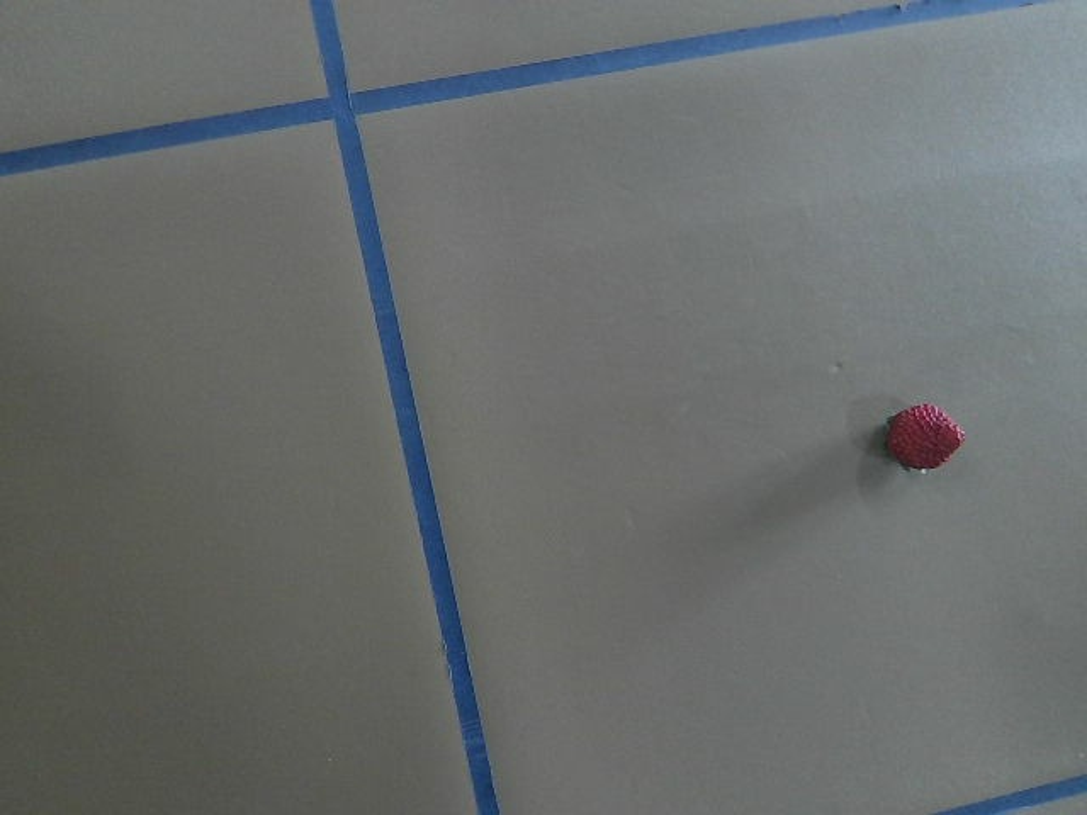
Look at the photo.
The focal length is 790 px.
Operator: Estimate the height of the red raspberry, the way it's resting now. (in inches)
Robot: Its top is 1.1in up.
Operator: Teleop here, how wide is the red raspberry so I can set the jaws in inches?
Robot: I'd put it at 1.1in.
